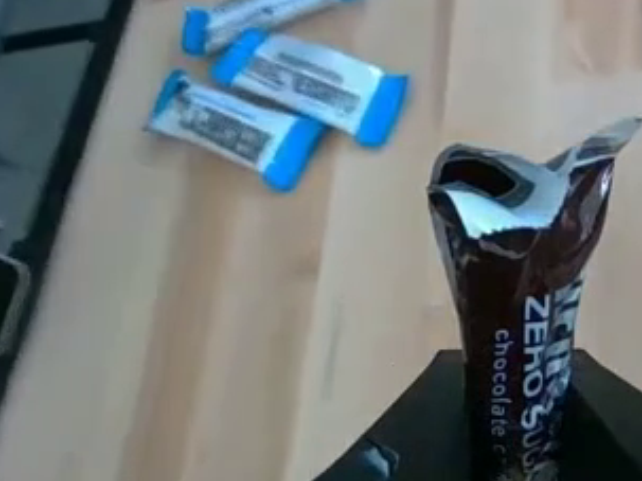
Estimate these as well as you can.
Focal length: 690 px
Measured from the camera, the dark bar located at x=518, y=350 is 7.8 centimetres away.
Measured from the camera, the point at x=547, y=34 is 27.5 centimetres away.
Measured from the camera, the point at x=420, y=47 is 30.3 centimetres away.
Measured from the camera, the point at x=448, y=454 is 7.0 centimetres away.
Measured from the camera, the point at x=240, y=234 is 30.1 centimetres away.
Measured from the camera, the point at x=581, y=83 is 25.7 centimetres away.
